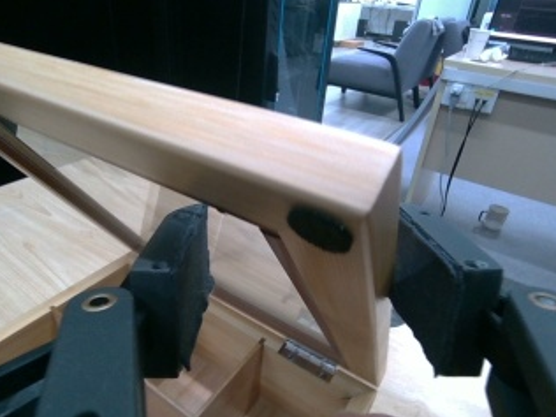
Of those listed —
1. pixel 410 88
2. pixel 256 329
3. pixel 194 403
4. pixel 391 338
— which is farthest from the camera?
pixel 410 88

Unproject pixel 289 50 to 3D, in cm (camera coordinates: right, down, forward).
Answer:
(5.3, -76.2, 183.9)

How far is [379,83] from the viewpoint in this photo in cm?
314.2

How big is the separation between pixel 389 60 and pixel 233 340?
308.8cm

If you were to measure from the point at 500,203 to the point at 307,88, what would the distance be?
1.19 m

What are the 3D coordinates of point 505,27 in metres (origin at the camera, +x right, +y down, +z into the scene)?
(0.900, -0.717, 1.529)

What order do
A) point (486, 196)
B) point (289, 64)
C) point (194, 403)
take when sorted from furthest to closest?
point (486, 196) → point (289, 64) → point (194, 403)

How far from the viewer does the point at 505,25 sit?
5.006 feet

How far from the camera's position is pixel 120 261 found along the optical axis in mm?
321

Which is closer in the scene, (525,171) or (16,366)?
(16,366)

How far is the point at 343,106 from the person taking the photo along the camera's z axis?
348.7 cm

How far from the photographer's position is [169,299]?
0.07 meters

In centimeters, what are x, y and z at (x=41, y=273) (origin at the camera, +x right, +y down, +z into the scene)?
(-25.6, 7.0, 40.3)

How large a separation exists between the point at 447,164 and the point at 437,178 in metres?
0.09

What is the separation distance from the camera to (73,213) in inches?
19.87

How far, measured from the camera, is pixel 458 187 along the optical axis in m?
2.15

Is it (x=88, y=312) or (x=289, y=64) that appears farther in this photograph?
(x=289, y=64)

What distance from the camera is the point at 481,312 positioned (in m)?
0.07

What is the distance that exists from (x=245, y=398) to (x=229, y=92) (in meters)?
1.28

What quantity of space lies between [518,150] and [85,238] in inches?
55.72

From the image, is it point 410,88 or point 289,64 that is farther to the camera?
point 410,88

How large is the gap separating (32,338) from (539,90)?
1.48 m

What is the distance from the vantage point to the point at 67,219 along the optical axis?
0.49 m
